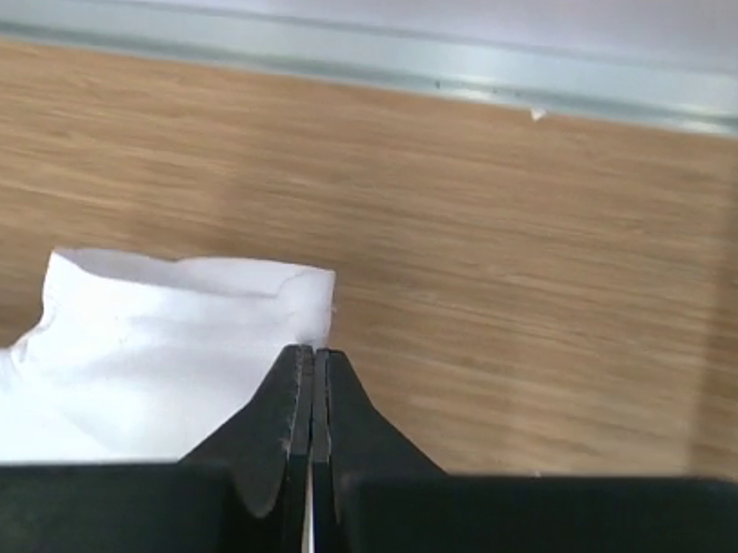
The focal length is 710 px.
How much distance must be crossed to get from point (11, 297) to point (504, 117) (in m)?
0.29

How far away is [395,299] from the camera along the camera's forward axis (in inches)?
14.17

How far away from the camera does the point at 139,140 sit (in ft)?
1.30

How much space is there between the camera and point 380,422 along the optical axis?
100mm

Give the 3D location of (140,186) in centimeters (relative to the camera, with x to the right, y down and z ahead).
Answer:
(-12.8, -5.0, 39.1)

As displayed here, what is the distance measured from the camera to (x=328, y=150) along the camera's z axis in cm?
37.7

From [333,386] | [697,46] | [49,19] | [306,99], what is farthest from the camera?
[49,19]

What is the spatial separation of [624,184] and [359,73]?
5.80 inches

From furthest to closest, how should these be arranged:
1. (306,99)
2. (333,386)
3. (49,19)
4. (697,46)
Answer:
(49,19)
(306,99)
(697,46)
(333,386)

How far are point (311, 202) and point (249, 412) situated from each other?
0.28 m

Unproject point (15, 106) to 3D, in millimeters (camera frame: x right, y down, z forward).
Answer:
(-211, -102, 411)

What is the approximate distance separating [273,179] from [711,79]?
0.727ft

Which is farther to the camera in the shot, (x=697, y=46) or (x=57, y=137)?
(x=57, y=137)

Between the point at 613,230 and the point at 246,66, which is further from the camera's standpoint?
the point at 246,66

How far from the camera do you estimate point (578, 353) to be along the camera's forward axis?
343mm

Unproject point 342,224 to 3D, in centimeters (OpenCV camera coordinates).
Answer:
(-1.4, -2.7, 37.0)

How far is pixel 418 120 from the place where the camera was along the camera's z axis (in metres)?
0.37

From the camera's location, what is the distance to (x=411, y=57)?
37.7cm

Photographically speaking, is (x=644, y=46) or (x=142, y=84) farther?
(x=142, y=84)

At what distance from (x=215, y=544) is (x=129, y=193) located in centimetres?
38.1

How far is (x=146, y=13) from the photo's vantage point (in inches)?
16.01

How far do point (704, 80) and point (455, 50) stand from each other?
0.12 m

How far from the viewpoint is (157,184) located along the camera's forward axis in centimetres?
38.9
